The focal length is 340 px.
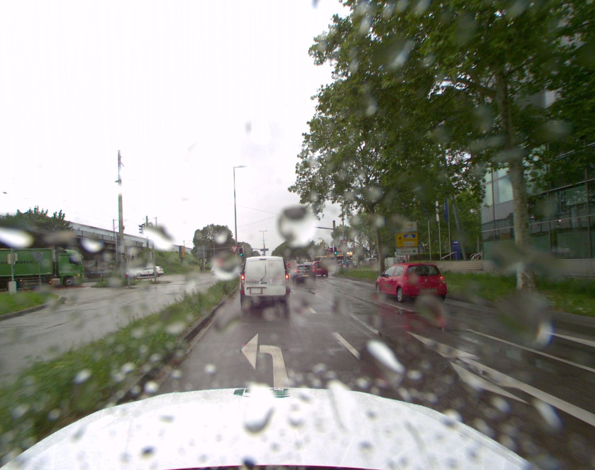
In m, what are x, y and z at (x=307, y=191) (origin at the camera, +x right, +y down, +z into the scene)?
(0.59, -3.57, 29.00)

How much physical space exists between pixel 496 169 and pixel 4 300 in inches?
1000

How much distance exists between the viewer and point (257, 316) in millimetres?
9391

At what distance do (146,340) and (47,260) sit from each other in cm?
3286

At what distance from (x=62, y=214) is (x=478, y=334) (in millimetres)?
83307

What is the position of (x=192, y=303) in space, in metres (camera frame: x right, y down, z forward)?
(-3.12, 1.96, 9.43)

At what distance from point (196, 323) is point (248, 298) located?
3420mm

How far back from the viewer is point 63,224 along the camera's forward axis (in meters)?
70.1

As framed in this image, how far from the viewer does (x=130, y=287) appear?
85.3 ft

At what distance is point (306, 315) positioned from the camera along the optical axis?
32.3 ft

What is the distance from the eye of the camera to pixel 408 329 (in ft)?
25.2

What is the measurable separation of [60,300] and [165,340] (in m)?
17.0

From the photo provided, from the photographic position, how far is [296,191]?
2979 centimetres

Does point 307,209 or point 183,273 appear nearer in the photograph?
point 307,209

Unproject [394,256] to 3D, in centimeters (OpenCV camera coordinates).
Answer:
(639, 155, 2408)

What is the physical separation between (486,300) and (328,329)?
286 inches

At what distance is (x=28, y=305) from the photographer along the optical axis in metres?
13.8

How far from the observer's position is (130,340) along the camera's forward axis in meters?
4.72

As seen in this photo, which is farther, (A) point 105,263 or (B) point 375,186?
(A) point 105,263

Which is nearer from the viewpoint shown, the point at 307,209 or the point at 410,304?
the point at 410,304

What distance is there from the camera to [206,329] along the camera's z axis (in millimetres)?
7717

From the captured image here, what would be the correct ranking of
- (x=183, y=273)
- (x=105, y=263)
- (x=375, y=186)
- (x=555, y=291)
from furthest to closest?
(x=183, y=273) > (x=105, y=263) > (x=375, y=186) > (x=555, y=291)

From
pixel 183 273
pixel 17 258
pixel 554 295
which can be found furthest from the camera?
pixel 183 273
